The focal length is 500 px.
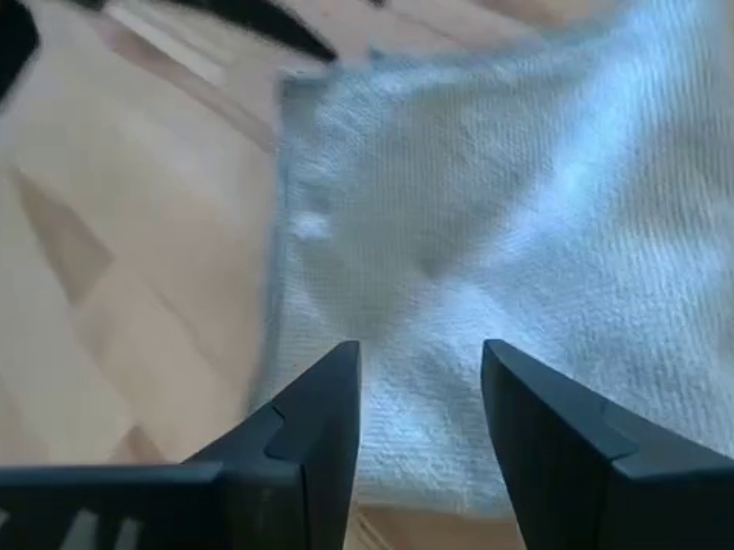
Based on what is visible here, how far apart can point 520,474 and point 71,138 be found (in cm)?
29.4

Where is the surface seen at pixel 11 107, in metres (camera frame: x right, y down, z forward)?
(-0.220, -0.104, 0.309)

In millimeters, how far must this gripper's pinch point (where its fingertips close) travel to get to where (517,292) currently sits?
65

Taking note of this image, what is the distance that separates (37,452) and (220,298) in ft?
0.372

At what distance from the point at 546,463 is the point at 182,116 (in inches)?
9.33

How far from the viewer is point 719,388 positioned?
131mm

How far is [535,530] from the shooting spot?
7.8cm

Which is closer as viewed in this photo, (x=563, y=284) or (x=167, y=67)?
(x=563, y=284)

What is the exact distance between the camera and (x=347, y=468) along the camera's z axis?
0.087 meters

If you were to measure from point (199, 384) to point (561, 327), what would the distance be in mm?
140

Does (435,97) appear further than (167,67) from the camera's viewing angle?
No

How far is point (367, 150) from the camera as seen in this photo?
202 mm

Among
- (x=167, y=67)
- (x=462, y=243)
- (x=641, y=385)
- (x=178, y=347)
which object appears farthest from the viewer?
(x=167, y=67)

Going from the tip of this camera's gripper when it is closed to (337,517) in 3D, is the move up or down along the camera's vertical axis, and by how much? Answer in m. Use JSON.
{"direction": "down", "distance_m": 0.020}

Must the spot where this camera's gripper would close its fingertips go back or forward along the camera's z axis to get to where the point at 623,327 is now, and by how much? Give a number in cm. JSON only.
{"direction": "forward", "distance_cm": 3.5}

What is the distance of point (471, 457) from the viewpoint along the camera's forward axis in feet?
0.495

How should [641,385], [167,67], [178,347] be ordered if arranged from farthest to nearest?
[167,67] → [178,347] → [641,385]

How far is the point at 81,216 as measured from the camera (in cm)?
25.7

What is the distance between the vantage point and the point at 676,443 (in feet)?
0.201

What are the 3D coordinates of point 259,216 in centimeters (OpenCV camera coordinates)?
(-4.6, -2.5, 21.4)

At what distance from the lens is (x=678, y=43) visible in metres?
0.161

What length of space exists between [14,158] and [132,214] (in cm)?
11.2

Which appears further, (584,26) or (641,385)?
(584,26)

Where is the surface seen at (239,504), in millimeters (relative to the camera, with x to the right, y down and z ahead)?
(-10, 18, 39)

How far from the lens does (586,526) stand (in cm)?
6.3

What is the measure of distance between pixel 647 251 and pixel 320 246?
11.5 cm

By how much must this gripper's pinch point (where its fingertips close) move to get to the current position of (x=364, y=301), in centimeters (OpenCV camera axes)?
(-1.4, -0.9, 7.6)
